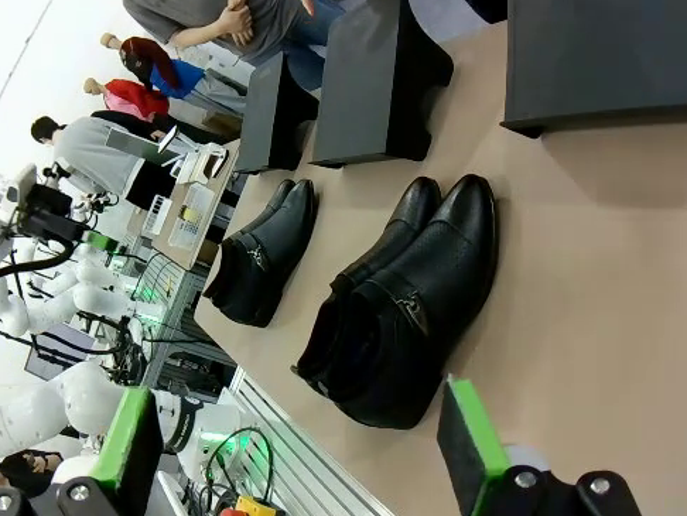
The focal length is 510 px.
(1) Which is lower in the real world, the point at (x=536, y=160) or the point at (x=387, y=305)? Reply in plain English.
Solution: It's the point at (x=536, y=160).
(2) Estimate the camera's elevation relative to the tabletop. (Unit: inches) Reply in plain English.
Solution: The camera is at 14.3 inches.
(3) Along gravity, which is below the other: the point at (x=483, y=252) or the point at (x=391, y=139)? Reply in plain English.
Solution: The point at (x=483, y=252) is lower.
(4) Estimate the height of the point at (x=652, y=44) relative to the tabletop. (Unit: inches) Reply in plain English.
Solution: Its height is 2.8 inches.
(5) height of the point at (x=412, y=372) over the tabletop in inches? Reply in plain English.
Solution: It's 1.8 inches up.
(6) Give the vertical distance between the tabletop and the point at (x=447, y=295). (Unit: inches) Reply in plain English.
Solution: It's 1.7 inches up.
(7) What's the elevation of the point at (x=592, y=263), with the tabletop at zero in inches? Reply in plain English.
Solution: Its height is 0.0 inches.
